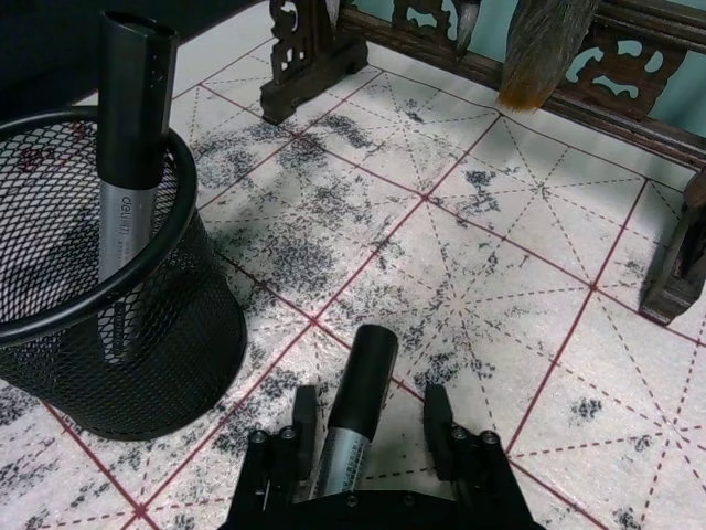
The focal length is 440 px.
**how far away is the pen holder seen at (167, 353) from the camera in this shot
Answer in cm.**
13.9

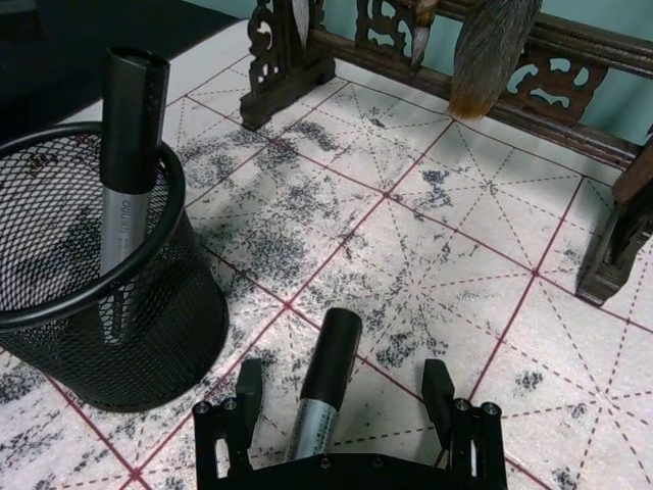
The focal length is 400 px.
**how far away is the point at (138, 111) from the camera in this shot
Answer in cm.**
12.2

